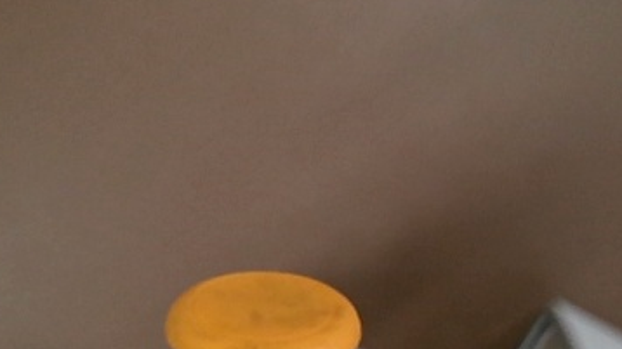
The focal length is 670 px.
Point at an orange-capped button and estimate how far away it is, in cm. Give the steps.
Location: (259, 332)
Opposite edges: (165, 332), (360, 332)
Size in pixels = 360 - 165 = 195 px
True size: about 4.2 cm
Depth = focal length * true size / size in pixels = 670 * 4.2 / 195 = 14.4 cm
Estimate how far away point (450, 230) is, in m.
0.478
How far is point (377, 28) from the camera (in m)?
0.448
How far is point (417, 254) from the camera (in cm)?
48.7
